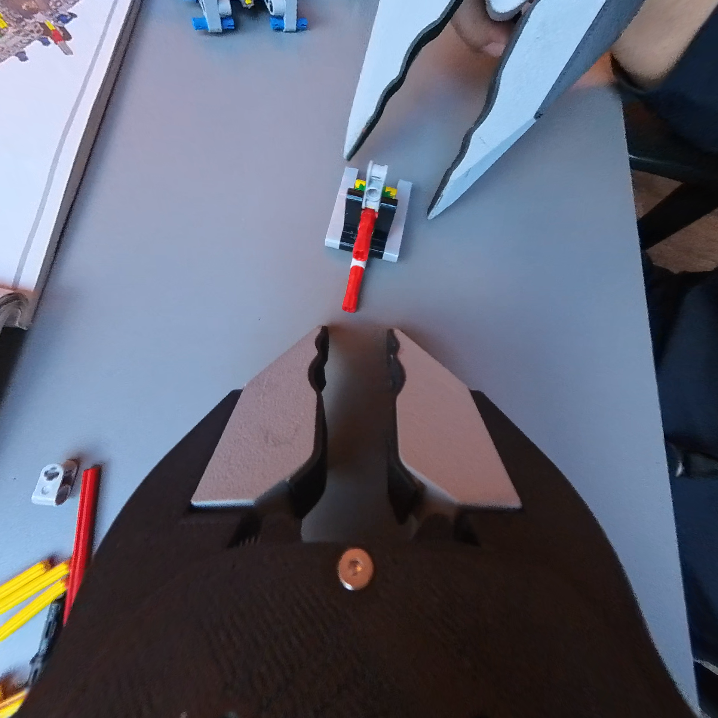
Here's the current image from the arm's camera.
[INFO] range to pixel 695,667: 33.1 centimeters
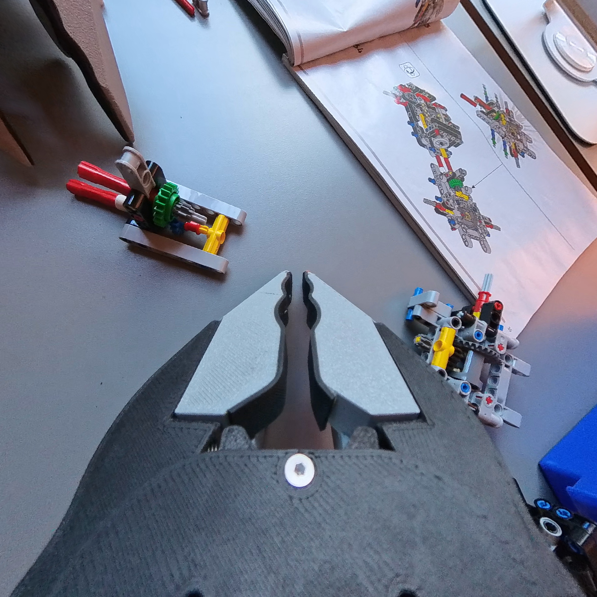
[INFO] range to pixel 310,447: 13.4 centimeters
